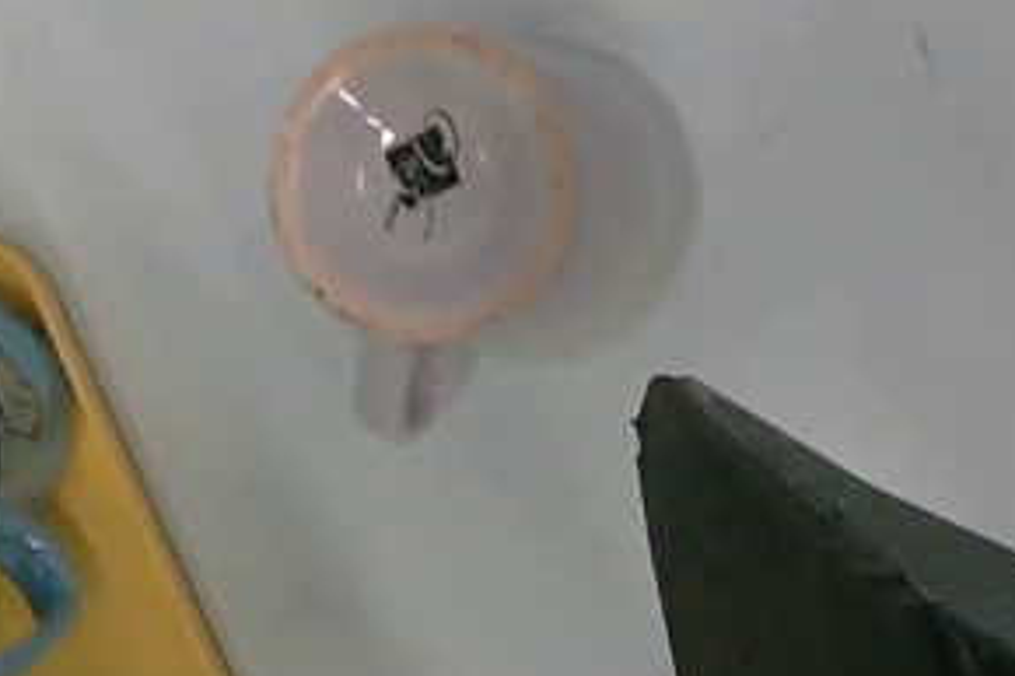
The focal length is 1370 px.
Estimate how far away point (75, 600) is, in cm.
39.1
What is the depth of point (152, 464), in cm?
41.2
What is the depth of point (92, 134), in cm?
42.0
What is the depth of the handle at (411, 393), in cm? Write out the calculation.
Actual size ≈ 2.9 cm
Opposite edges: (354, 388), (455, 398)
Size in the image = √((455 − 354)² + (398 − 388)²) = 101 px
Depth = focal length × actual size ÷ size in the image = 1370 × 2.9 ÷ 101 = 39.3 cm
